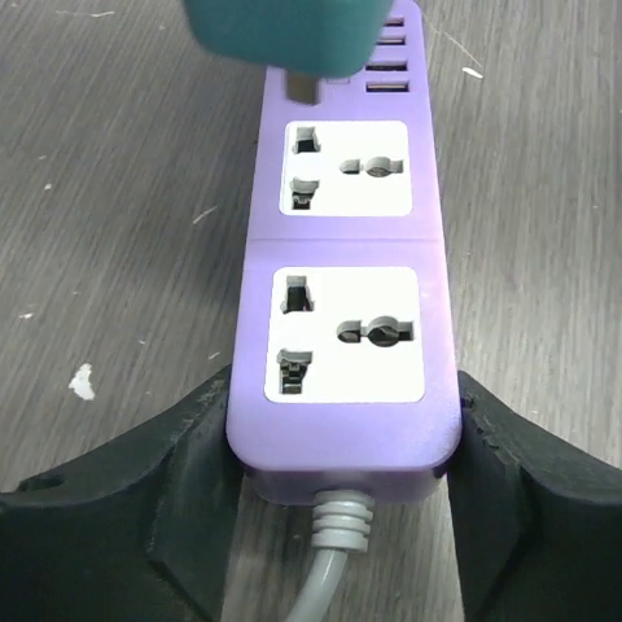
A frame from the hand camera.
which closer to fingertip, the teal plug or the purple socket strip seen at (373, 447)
purple socket strip
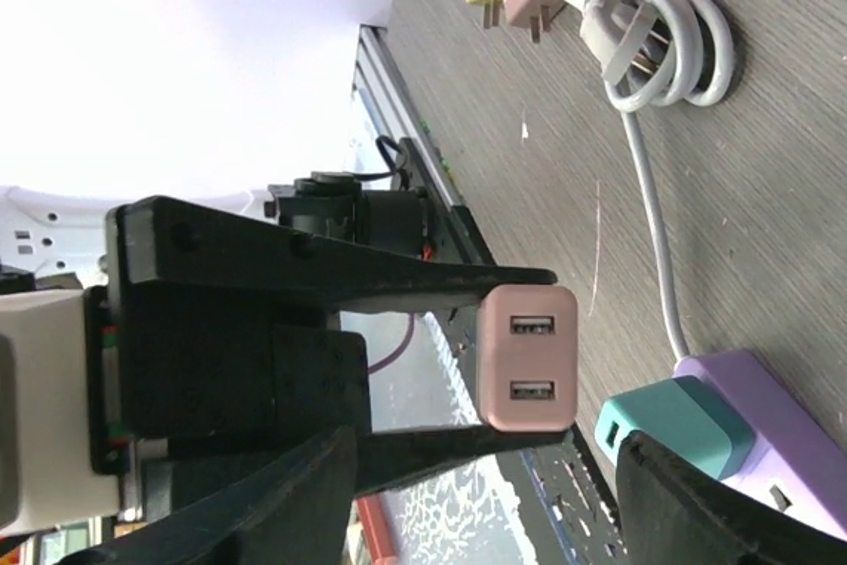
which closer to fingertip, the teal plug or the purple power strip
teal plug
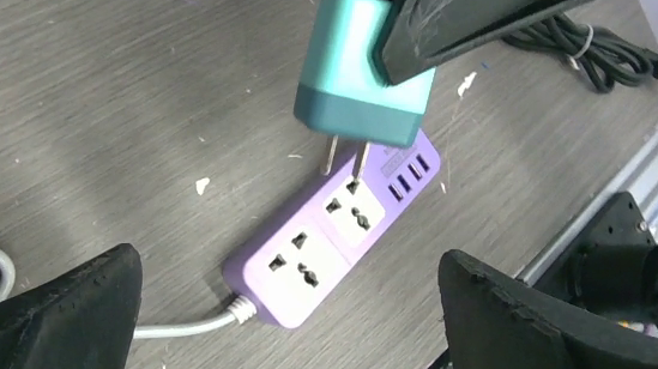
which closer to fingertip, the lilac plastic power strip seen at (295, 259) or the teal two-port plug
teal two-port plug
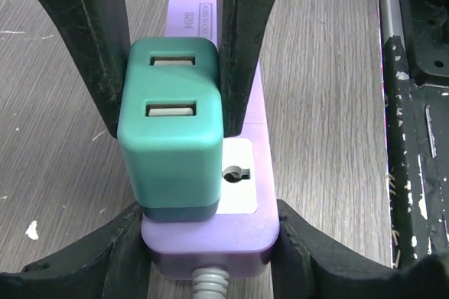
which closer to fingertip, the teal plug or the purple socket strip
purple socket strip
